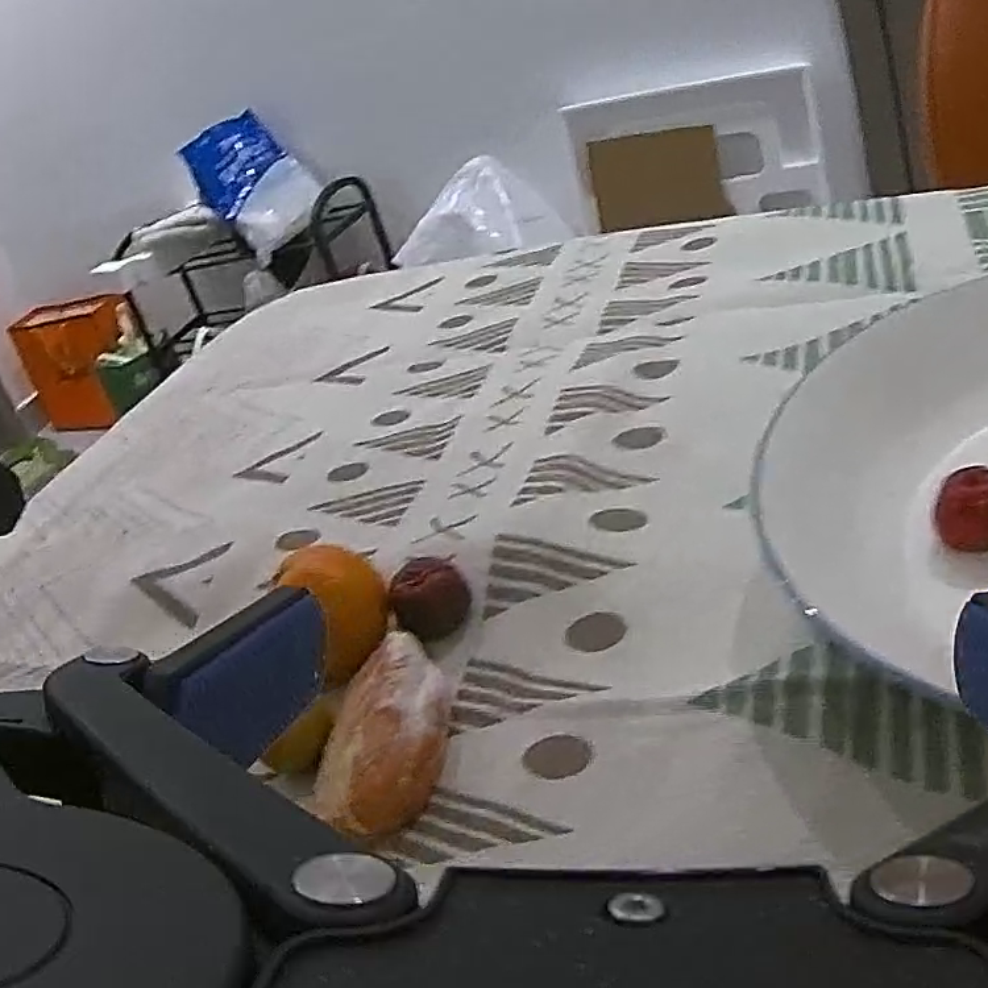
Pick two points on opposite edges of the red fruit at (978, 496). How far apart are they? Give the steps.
Actual span ≈ 2.4 cm
Opposite edges: (963, 551), (987, 467)
Span in the image = sqrt((987 - 963)^2 + (551 - 467)^2) = 87 px
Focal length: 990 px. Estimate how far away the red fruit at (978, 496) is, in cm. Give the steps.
Distance from the camera = focal length * actual span / span in the image = 990 * 2.4 / 87 = 27.3 cm
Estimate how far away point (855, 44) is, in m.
1.616
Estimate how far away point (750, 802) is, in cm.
21.4
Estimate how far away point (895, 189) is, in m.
1.726
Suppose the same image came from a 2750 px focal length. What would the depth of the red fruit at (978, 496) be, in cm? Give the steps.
Distance from the camera = focal length * actual span / span in the image = 2750 * 2.4 / 87 = 75.9 cm
